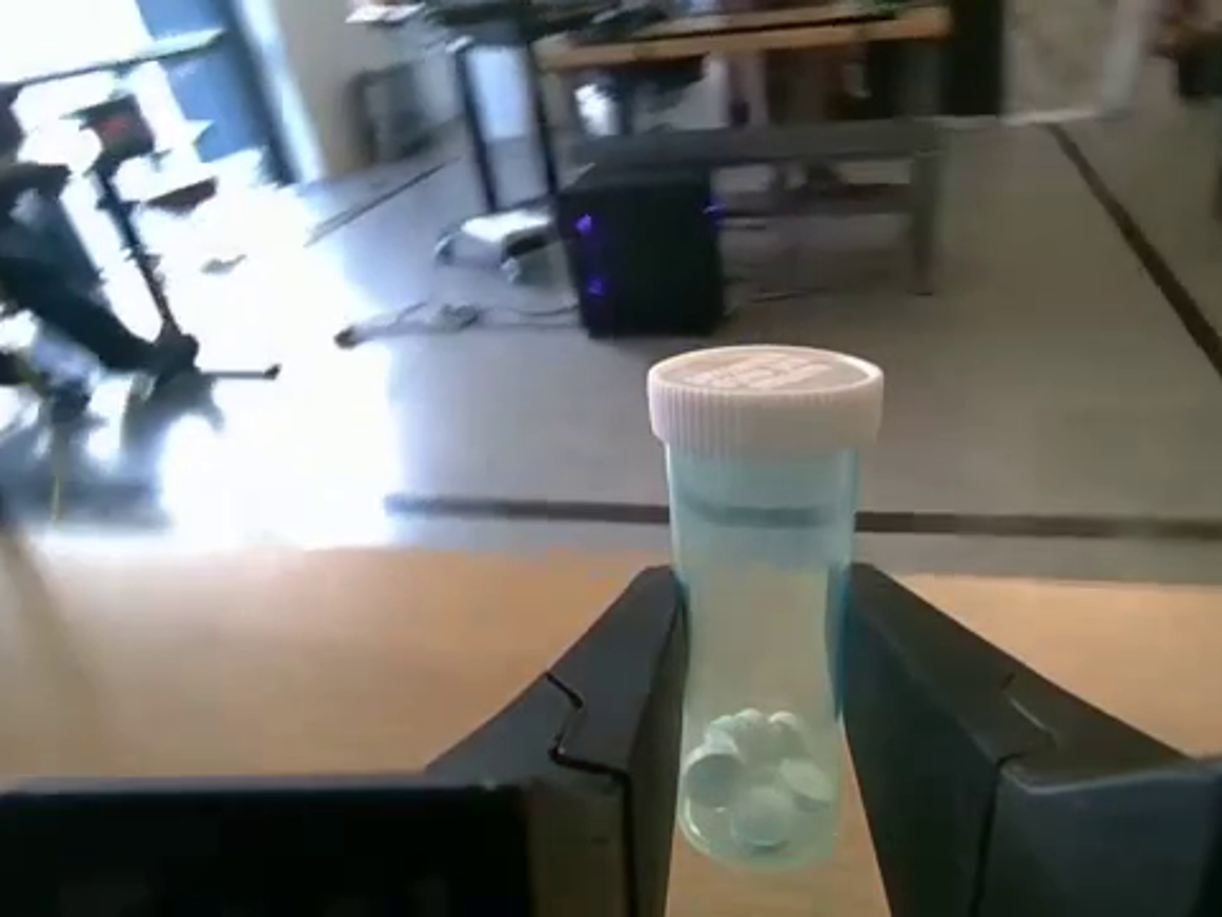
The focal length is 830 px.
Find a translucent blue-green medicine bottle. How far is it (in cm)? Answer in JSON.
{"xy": [762, 408], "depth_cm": 8.2}
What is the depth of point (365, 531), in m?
1.956
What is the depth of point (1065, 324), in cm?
255.5
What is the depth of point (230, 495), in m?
2.155
